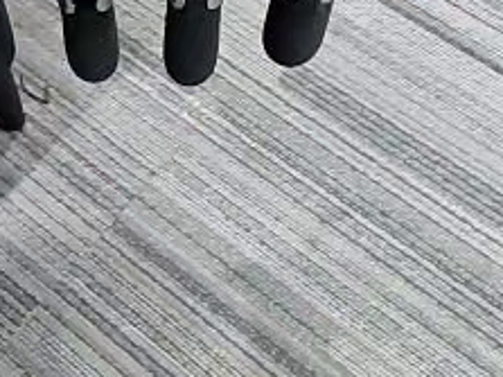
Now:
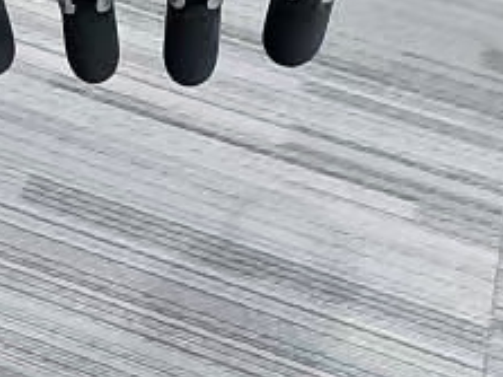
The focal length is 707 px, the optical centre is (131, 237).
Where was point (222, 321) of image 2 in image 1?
[458, 265]
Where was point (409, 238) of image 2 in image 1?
out of view
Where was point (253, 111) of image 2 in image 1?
out of view
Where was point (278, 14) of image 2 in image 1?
on the gripper
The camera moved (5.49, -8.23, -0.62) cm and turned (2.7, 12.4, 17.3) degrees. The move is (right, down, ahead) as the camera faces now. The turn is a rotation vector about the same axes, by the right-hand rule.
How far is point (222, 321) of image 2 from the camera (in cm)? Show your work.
Match in image 1: (458, 265)
Lens distortion: small
Without the rotation = (458, 265) rotated by (-2.7, -12.4, -17.3) degrees = (288, 225)
Parallax in y = 225 - 321 = -96 px
Pixels from centre = 225 - 237 = -12 px
Depth = (focal length * move down - pixels from centre * move ahead) / parallax = (707 * (-8.23) - (-12) * (-0.62)) / (-96) = (-5818.61 - 7.44) / (-96) = -5826.05 / (-96) = 60.7 cm
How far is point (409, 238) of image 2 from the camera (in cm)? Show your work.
Match in image 1: out of view, so can't triangulate
Depth ~ 65.4 cm
